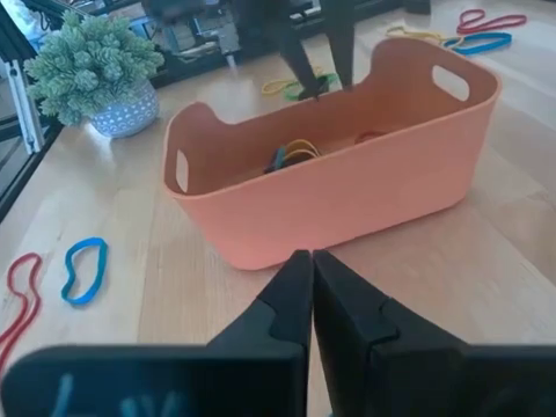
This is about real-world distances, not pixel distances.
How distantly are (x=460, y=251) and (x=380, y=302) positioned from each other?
18.1 centimetres

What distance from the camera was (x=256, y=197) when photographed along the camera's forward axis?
0.656ft

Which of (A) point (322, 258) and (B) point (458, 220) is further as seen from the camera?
(B) point (458, 220)

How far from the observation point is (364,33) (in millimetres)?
592

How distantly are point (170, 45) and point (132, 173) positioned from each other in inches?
12.19

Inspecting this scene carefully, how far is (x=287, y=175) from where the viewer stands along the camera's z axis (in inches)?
7.66

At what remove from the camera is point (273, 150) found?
33.9cm

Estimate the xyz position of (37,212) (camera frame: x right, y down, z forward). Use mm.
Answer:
(-262, 4, 405)

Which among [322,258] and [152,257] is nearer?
[322,258]

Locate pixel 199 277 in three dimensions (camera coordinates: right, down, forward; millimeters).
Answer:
(-56, 49, 269)

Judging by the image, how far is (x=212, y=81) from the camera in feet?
1.959

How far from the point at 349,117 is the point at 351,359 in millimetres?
289

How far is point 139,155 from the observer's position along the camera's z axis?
1.489 ft

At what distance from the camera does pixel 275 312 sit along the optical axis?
68 millimetres

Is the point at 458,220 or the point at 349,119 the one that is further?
the point at 349,119

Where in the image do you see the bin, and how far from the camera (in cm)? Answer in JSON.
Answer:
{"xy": [338, 174], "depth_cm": 20.2}

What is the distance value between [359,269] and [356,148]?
0.082m

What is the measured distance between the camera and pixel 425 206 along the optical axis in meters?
0.240
